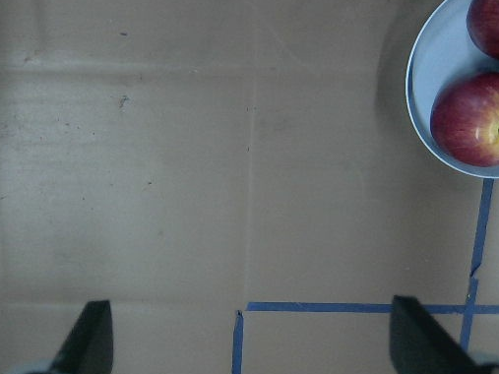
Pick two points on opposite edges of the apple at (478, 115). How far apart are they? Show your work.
Actual size ≈ 7.6 cm
Endpoints: (478, 74), (478, 165)
Size in the image = 165 - 74 = 91 px
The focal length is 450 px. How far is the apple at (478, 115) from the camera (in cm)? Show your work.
Distance from the camera = focal length × actual size / size in the image = 450 × 7.6 / 91 = 37.6 cm
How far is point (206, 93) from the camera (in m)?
0.423
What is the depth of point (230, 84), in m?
0.422
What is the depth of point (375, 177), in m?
0.440
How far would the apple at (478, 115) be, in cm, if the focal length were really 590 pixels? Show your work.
Distance from the camera = focal length × actual size / size in the image = 590 × 7.6 / 91 = 49.3 cm
